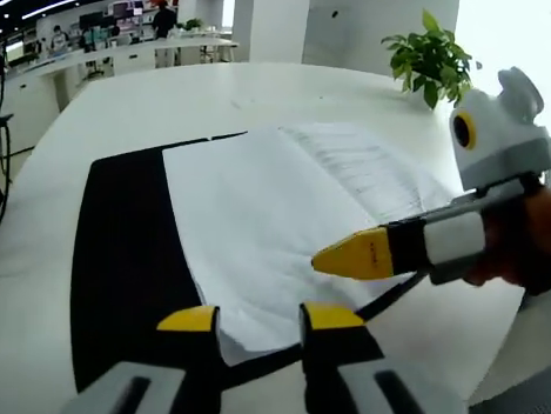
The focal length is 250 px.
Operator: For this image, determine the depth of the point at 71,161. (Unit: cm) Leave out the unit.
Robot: 28.4
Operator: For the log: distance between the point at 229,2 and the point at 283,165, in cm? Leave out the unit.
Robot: 697.2
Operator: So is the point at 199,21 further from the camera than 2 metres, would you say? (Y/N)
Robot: Y.
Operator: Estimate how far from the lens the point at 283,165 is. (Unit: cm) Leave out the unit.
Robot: 31.1
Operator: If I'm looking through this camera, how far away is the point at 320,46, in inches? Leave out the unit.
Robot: 119.0
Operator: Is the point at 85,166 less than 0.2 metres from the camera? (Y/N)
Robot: N.
